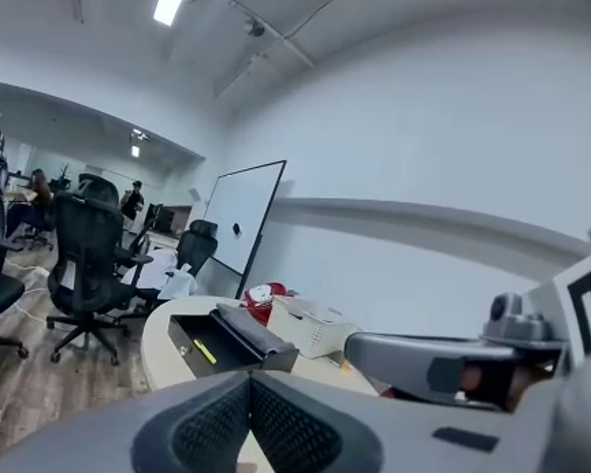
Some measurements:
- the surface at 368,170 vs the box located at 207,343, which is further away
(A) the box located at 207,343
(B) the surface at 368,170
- (B)
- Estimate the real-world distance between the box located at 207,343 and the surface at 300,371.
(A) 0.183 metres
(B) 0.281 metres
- (B)
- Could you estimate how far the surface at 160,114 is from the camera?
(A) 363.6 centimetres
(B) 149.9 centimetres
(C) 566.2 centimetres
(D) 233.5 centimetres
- (D)
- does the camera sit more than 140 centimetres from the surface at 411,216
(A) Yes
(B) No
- (B)
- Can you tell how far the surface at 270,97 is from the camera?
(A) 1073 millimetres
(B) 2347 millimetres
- (B)
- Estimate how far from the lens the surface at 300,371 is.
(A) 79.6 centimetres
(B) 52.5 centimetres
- (B)
